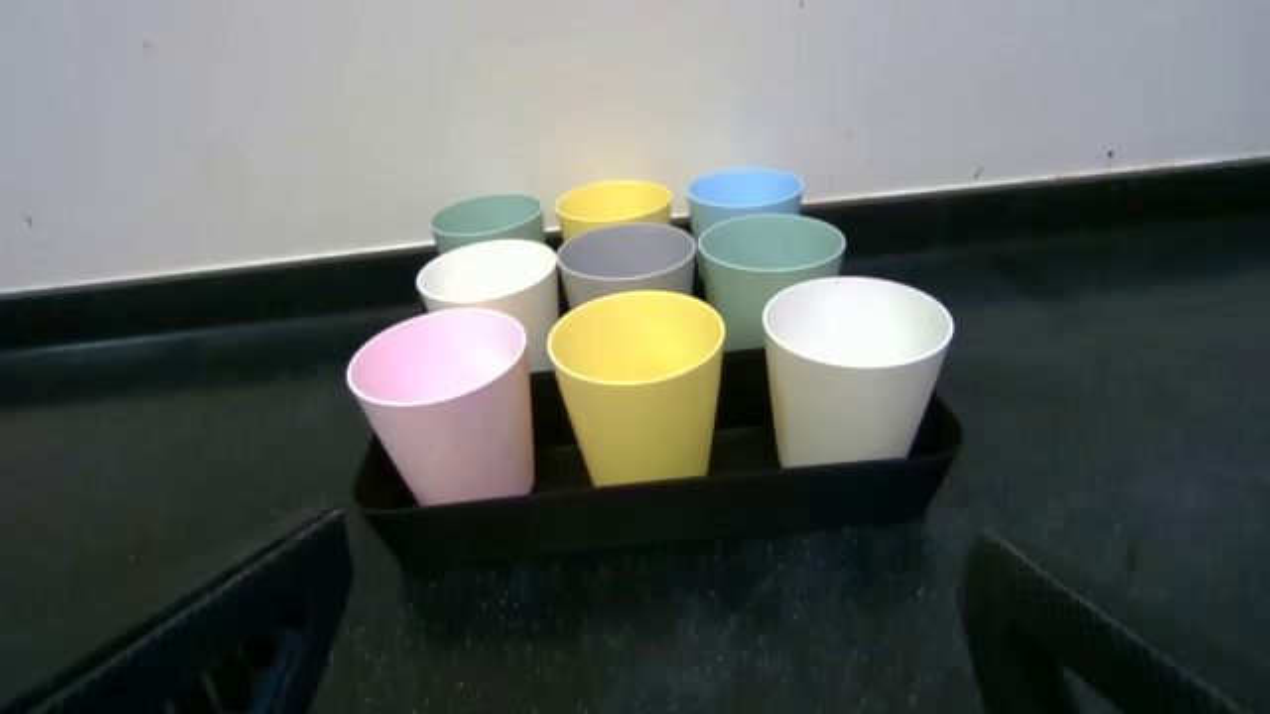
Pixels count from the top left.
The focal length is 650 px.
- How wide does the pink cup seen at (x=447, y=405) measure?
- 7 cm
- How wide does the yellow cup seen at (x=635, y=387) measure?
- 6 cm
- From the camera, how far is the yellow cup seen at (x=635, y=387)?
- 24 cm
- I need the length of the yellow cup seen at (x=635, y=387).
- 9 cm
- nearer the camera? the black tray seen at (x=655, y=504) or the grey cup seen at (x=626, y=262)
- the black tray
- Tell me how far into the scene the pink cup seen at (x=447, y=405) sits, measured from the camera.
- 25 cm
- How far apart, point to point, are the black tray seen at (x=655, y=504) and the grey cup seen at (x=626, y=262)?
- 16 cm
